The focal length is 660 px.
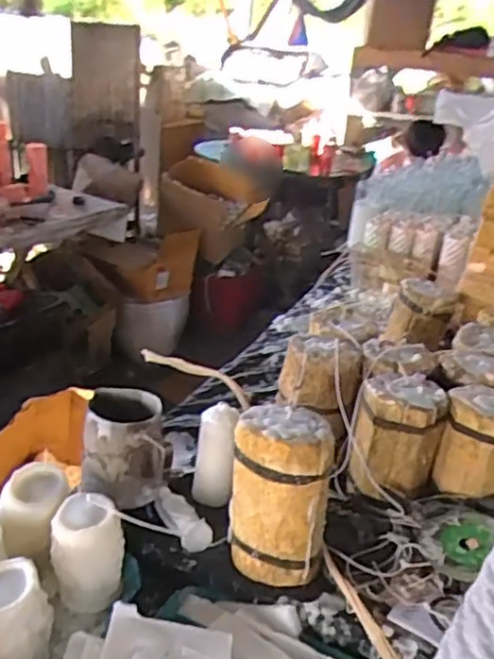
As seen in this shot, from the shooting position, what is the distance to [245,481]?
2.009 ft

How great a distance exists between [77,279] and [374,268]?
116.5 centimetres

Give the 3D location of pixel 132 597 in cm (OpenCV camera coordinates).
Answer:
(-11.3, 26.5, 63.9)

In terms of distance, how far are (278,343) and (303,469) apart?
22.40 inches

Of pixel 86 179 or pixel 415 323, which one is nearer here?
pixel 415 323

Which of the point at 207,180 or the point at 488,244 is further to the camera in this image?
the point at 207,180

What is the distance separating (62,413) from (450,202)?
3.383ft

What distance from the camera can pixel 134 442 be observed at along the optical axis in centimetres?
67.3

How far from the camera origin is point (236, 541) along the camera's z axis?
2.104ft

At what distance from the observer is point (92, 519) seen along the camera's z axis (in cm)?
61.5

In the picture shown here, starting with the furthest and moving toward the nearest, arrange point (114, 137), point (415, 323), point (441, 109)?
point (114, 137)
point (441, 109)
point (415, 323)

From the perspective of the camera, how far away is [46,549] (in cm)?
64.0

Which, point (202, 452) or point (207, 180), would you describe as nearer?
point (202, 452)

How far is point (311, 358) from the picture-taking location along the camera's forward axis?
0.777 metres

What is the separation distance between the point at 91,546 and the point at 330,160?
2.421m

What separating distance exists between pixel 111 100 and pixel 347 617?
97.69 inches

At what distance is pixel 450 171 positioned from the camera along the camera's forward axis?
194.2cm

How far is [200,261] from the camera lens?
2591 mm

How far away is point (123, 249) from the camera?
2.376 m

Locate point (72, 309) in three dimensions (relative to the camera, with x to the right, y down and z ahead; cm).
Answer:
(-57.0, -6.6, 215.6)

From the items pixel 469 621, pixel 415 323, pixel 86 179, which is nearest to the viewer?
pixel 469 621

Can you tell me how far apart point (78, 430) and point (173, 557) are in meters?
0.708

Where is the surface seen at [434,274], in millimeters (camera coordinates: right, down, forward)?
(394, -115, 1430)
